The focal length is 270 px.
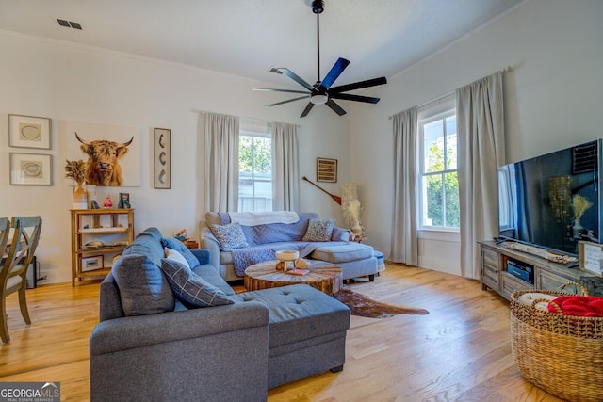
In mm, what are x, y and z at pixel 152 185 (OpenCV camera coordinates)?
(-2295, -232, 4152)

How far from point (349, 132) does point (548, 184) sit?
150 inches

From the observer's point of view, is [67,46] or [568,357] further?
[67,46]

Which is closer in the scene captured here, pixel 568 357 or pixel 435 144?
pixel 568 357

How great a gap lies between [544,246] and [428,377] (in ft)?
6.15

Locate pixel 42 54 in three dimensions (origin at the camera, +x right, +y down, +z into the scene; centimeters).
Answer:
(-344, -195, 359)

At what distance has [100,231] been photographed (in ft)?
11.6

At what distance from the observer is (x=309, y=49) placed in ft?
12.7

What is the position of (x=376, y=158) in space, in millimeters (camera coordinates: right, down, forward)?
(1456, -824, 5254)

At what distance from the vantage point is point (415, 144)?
445cm

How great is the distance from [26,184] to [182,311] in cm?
381

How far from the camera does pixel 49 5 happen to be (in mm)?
2959

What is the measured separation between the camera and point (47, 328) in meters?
2.32

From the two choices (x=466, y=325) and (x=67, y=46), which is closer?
(x=466, y=325)

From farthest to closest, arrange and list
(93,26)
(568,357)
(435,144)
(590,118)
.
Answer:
(435,144) > (93,26) > (590,118) > (568,357)

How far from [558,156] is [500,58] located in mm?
1678

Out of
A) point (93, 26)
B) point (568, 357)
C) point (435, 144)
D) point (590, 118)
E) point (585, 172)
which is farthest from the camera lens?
point (435, 144)

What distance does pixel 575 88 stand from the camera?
2680 millimetres

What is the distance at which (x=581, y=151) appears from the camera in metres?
2.18

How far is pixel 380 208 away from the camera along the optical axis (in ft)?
17.0

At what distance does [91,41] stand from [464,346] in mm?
5478

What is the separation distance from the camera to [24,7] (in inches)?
118

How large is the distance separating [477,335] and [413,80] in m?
3.91
